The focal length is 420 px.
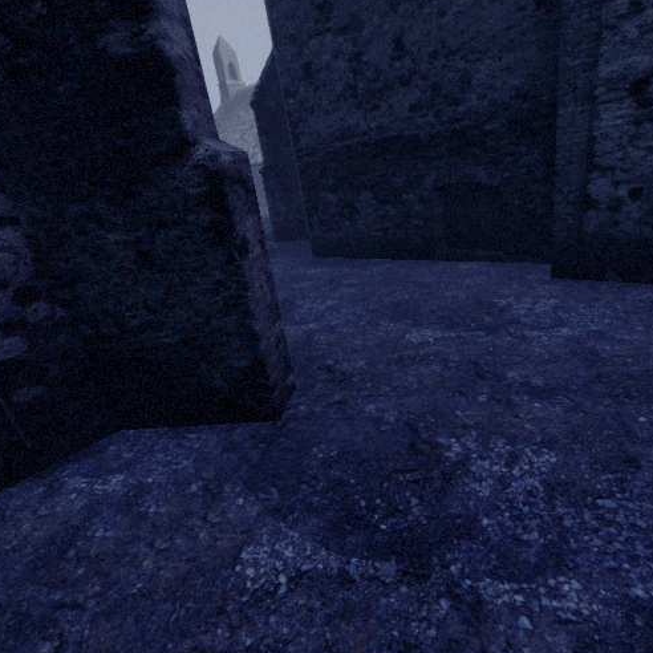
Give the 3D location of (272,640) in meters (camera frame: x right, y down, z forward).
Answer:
(-0.26, 1.55, 2.06)

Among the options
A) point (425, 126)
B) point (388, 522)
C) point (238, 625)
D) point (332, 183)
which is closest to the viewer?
point (238, 625)

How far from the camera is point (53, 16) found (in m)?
3.03

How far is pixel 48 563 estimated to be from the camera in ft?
9.39

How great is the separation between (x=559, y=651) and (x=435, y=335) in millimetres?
3684

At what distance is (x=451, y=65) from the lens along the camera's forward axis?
7.05 metres

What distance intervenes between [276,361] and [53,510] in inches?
79.8

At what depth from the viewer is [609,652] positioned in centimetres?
168

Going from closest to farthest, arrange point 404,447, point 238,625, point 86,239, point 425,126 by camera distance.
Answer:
point 238,625 < point 404,447 < point 86,239 < point 425,126

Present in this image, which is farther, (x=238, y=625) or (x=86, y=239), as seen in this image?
(x=86, y=239)

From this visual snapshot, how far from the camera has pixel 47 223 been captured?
3.64 m

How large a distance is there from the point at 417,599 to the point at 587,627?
2.58 feet

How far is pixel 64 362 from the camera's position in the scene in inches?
156

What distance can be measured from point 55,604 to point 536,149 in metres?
7.79

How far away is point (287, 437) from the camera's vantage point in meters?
3.68

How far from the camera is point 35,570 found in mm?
2830

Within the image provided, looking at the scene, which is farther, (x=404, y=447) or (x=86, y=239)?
(x=86, y=239)

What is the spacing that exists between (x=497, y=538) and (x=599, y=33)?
598 cm

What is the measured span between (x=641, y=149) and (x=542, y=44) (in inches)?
89.4

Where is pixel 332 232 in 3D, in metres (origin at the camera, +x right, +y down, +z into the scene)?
(0.20, -2.21, 10.26)

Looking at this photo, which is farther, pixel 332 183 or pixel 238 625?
pixel 332 183

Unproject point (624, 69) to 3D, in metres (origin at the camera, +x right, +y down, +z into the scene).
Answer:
(3.63, -3.11, 4.97)

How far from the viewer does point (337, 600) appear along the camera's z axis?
218 cm
